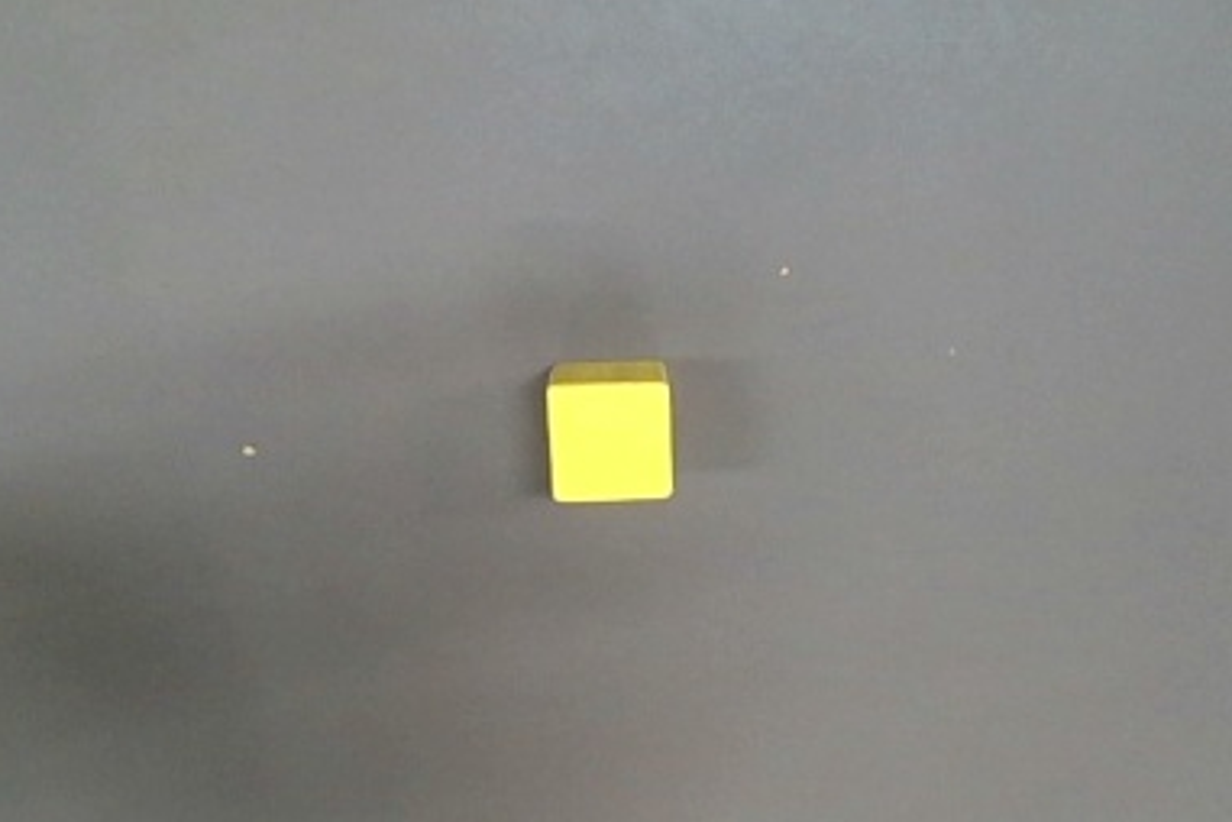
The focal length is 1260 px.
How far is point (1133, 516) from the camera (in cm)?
57.2
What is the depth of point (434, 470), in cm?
56.0
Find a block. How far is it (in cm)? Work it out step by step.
Location: (609, 435)
Edge pixels: (609, 360), (609, 503)
Apparent size = 503 - 360 = 143 px
Real size ≈ 6.0 cm
Distance = focal length · real size / apparent size = 1260 · 6.0 / 143 = 52.9 cm
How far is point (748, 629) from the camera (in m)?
0.587
